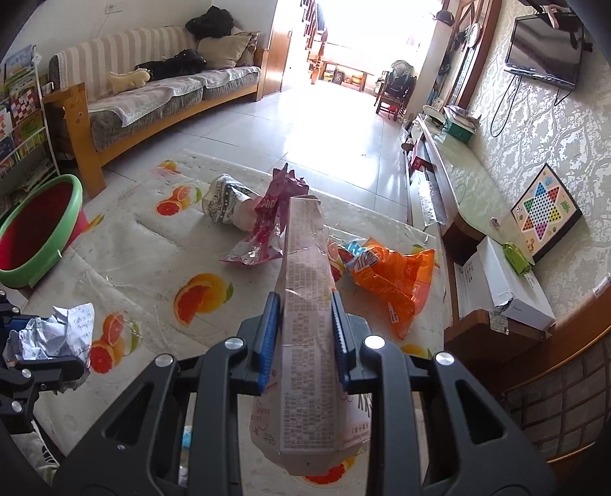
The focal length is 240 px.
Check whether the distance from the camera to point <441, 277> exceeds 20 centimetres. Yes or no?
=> yes
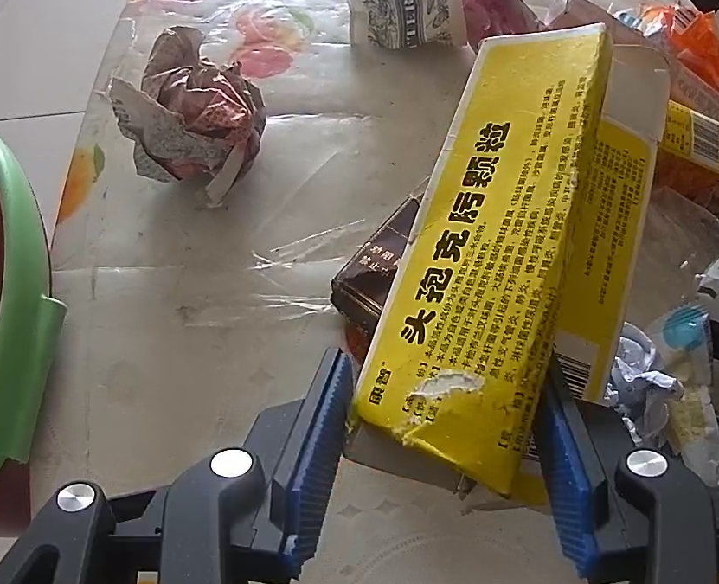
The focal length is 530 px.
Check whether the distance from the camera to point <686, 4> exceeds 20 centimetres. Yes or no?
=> yes
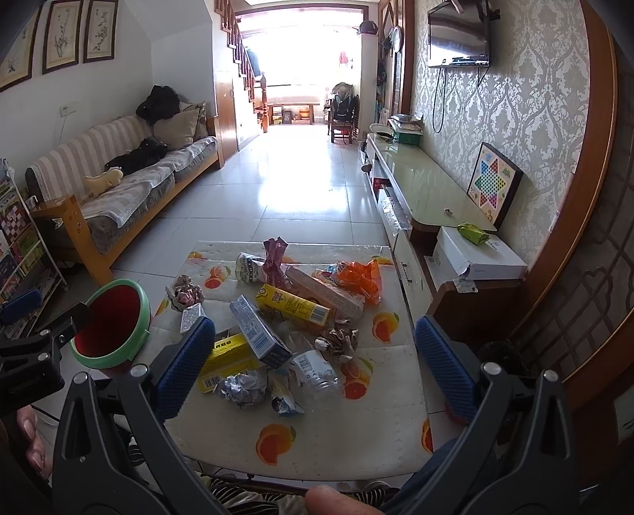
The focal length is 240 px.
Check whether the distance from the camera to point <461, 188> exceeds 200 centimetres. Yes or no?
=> no
